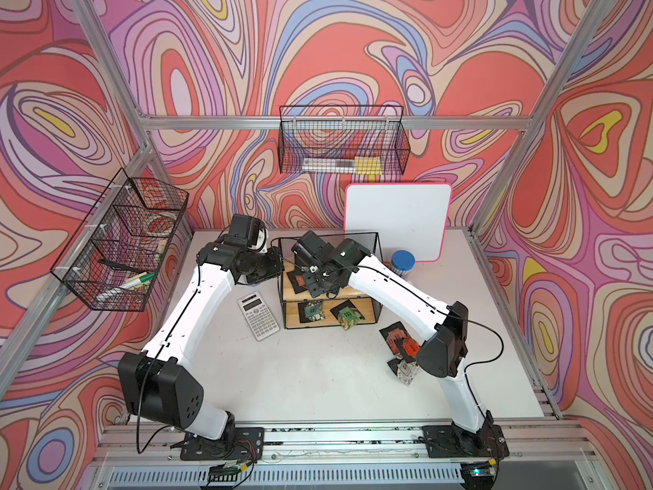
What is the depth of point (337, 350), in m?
0.90
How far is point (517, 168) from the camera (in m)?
1.00
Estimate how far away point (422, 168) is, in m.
1.05
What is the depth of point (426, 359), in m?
0.54
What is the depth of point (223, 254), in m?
0.55
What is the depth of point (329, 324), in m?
0.95
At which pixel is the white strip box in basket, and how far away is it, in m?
(310, 166), 0.836 m
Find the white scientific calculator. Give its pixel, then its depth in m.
(256, 313), 0.971 m
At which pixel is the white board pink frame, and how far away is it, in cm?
(415, 219), 99.8 cm
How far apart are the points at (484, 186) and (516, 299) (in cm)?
42.2
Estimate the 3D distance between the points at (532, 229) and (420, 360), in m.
0.67
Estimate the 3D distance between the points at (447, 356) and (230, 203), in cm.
95.2
